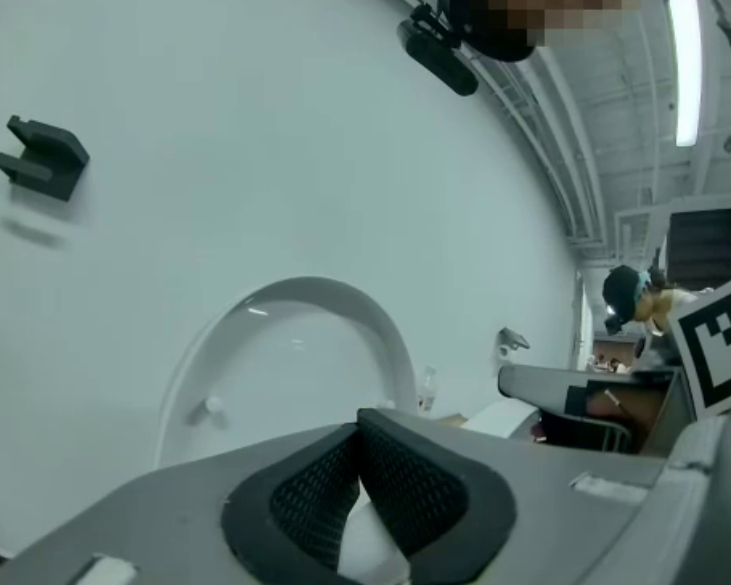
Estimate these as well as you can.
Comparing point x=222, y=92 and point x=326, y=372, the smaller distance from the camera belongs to point x=326, y=372.
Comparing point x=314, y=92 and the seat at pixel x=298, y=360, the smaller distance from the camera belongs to the seat at pixel x=298, y=360.
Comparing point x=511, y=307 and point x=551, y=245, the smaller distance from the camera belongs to point x=511, y=307.
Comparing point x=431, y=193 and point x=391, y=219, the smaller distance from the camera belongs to point x=391, y=219.
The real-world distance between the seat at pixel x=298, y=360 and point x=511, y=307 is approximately 50.9 in.
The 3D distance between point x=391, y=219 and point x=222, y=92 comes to 20.7 in.
